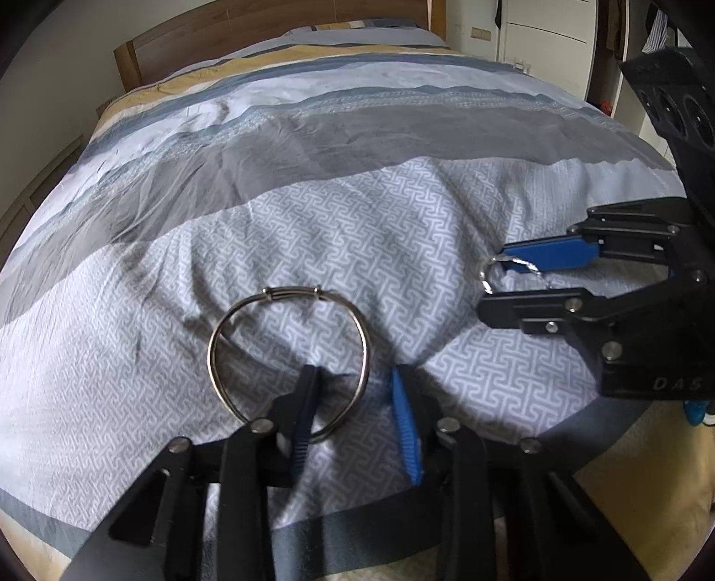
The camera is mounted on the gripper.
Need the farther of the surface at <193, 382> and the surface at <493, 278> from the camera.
surface at <493, 278>
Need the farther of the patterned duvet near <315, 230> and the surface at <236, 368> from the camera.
patterned duvet near <315, 230>
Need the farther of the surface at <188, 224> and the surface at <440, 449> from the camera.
surface at <188, 224>
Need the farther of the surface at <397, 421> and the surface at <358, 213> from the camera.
surface at <358, 213>
